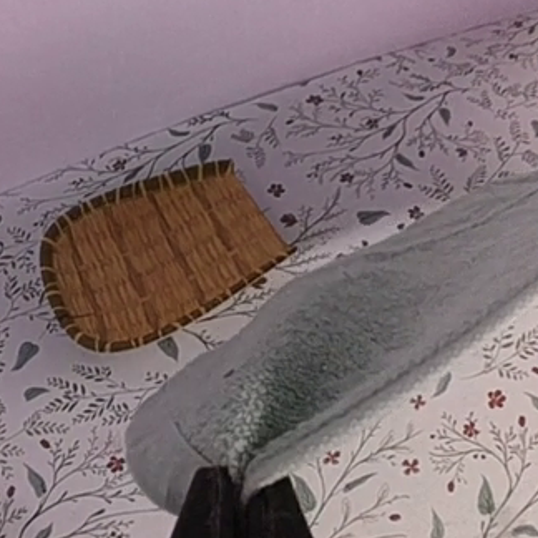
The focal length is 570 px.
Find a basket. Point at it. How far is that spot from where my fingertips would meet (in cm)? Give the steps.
Where the fingertips would meet: at (240, 489), depth ~ 9.4 cm
Basket: at (153, 253), depth ~ 52.1 cm
Forward = object depth - fingertip depth = 52.1 - 9.4 = 42.7 cm
Right of the fingertips ~ -7.9 cm
Down from the fingertips ~ -0.5 cm
Total distance = sqrt(forward**2 + right**2 + down**2) = sqrt(42.7**2 + (-7.9)**2 + (-0.5)**2) = 43.4 cm
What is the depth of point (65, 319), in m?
0.453
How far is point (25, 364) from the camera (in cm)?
46.4
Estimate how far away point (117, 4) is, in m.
0.507
